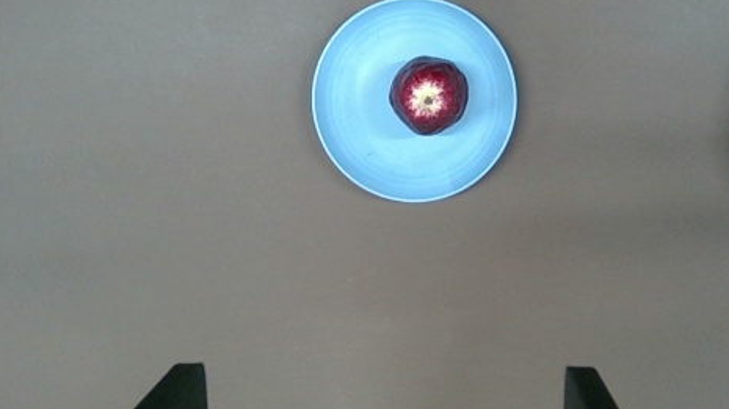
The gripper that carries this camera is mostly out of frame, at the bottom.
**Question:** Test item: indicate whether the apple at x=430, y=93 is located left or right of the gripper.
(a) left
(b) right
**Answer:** b

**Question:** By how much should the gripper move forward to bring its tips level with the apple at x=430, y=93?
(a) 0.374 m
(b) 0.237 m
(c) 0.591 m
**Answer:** a

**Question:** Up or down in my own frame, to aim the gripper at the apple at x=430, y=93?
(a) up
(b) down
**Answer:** a

